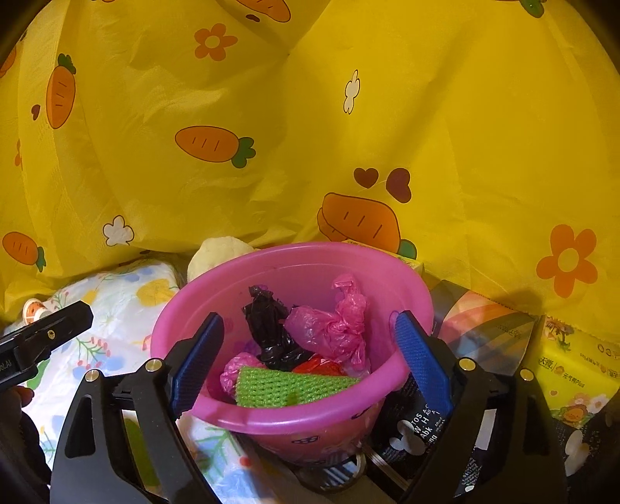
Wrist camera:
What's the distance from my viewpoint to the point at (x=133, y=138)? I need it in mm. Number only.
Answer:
339
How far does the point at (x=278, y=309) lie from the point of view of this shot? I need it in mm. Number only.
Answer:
260
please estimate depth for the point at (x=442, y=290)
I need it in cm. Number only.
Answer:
27.5
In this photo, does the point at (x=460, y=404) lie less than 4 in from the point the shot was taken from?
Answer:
yes
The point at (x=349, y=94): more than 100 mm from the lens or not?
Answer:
yes
